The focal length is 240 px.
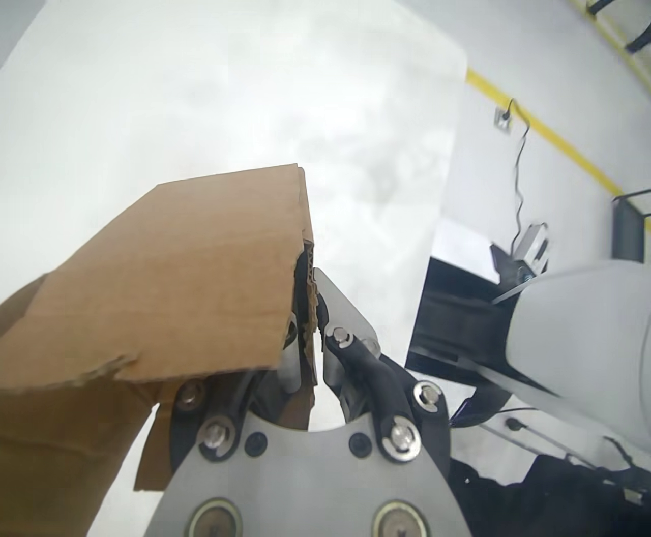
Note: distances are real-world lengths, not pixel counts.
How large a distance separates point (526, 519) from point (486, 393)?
0.295m

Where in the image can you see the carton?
(161, 285)

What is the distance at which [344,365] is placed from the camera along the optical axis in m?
0.083

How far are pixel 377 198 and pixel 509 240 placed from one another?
1.266 metres

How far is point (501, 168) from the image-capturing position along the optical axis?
121.7 centimetres

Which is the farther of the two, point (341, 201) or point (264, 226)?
point (341, 201)

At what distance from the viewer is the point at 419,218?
37.1cm

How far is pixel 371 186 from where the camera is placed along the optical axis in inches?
13.82

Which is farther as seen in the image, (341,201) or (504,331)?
(504,331)

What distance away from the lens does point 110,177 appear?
0.256 m

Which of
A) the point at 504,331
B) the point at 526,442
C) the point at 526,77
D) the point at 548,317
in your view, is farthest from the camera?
the point at 526,77

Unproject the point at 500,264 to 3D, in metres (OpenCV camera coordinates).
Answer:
(0.578, -0.024, 0.724)

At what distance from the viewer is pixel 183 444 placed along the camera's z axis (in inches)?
2.38

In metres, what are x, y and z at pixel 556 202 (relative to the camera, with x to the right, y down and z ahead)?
(1.422, -0.405, 1.320)

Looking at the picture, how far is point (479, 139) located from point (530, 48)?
92.4 centimetres

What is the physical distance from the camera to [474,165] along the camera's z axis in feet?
3.844

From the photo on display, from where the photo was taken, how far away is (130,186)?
262 millimetres

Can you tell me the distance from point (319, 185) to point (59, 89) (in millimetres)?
318
